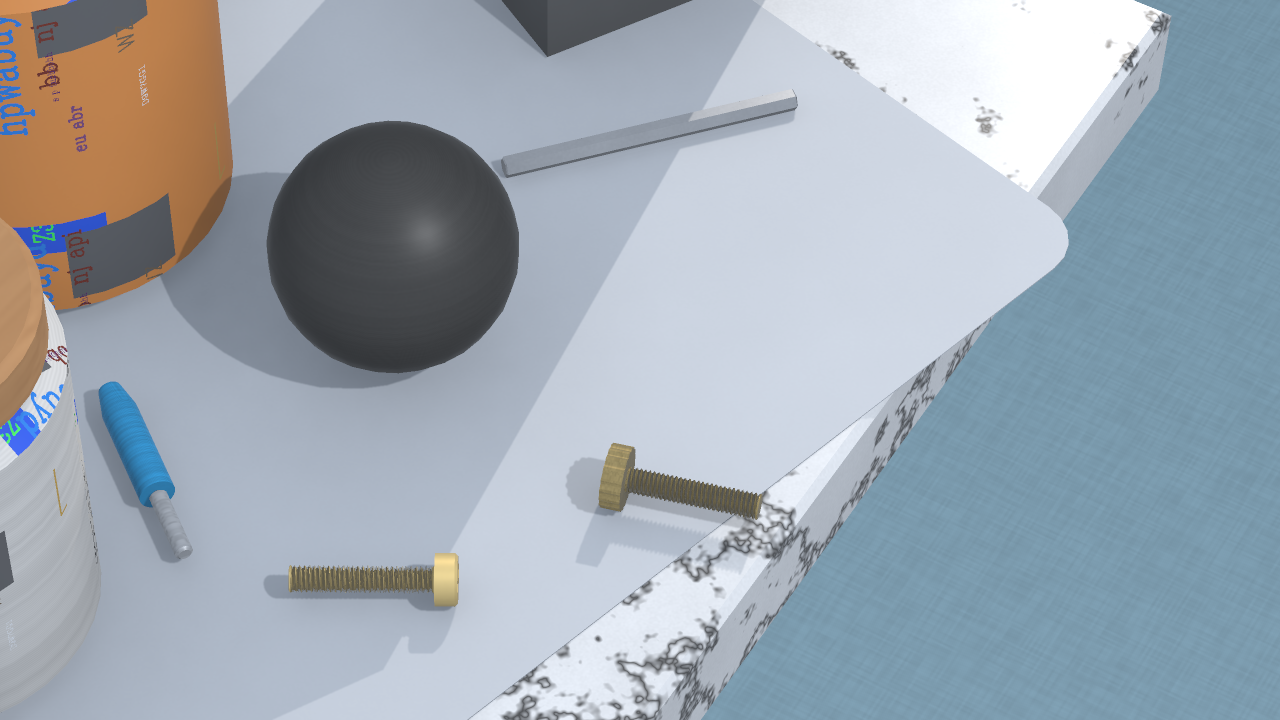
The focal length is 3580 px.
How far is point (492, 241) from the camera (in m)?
0.78
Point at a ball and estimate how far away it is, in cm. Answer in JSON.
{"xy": [393, 247], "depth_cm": 76.6}
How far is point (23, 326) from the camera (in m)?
0.68
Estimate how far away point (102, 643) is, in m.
0.76
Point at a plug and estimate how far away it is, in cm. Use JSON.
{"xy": [142, 462], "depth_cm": 77.8}
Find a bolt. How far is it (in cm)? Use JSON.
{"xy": [667, 487], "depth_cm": 77.5}
